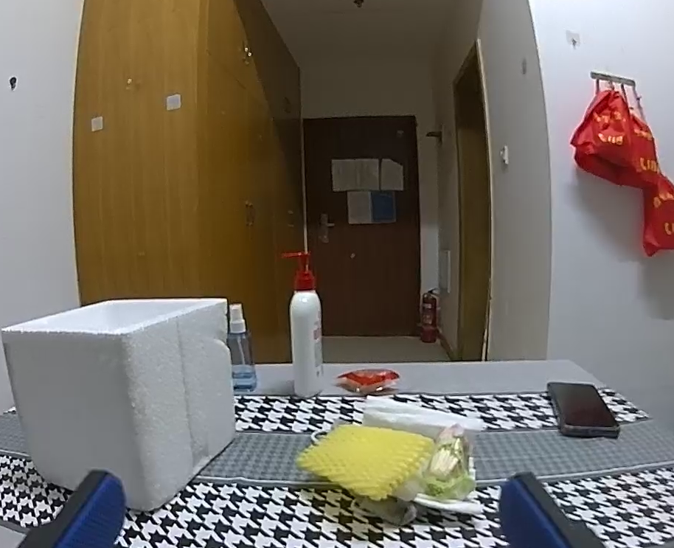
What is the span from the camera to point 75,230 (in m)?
1.694

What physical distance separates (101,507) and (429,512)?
31.1 cm

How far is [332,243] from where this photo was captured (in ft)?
13.692

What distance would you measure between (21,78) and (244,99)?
119.6 centimetres

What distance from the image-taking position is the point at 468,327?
3001mm

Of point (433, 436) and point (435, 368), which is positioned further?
point (435, 368)

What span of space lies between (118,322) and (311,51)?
3775 mm

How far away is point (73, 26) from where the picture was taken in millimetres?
1549

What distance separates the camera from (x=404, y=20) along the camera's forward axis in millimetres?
3001

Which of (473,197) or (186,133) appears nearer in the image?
(186,133)

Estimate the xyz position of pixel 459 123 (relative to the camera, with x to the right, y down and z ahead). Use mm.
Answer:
(835, -1044, 2899)

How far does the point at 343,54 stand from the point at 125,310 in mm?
3879

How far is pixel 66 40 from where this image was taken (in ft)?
4.991

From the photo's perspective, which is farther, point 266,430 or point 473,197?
point 473,197

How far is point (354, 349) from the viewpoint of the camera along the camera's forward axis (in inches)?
147.37

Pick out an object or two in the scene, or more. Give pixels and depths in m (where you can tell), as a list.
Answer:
- white pump bottle [307,345]: 0.605 m
- white tissue pack [402,413]: 0.407 m
- small blue spray bottle [240,352]
- white foam box [122,393]: 0.311 m
- black phone [581,408]: 0.497 m
- yellow foam net [362,456]

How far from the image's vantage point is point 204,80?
5.485 ft

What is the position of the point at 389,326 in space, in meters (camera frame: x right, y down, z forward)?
(0.494, 0.483, 4.192)
